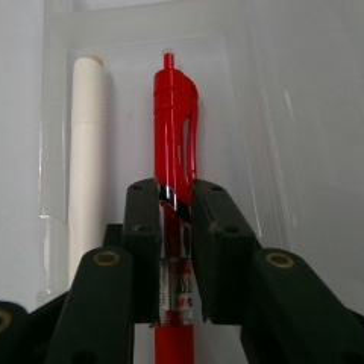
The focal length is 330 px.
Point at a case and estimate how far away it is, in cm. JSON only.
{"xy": [126, 141], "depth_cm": 12.4}
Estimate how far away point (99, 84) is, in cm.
11.8
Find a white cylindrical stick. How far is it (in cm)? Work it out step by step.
Position in the image: (87, 152)
Edge pixels: (70, 170), (105, 170)
Apparent size = 105 − 70 = 35 px
Real size ≈ 1.2 cm
Depth = focal length × real size ÷ apparent size = 330 × 1.2 ÷ 35 = 11.3 cm
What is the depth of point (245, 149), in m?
0.119
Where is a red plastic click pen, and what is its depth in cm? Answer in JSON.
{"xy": [176, 122], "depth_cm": 9.6}
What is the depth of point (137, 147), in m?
0.123
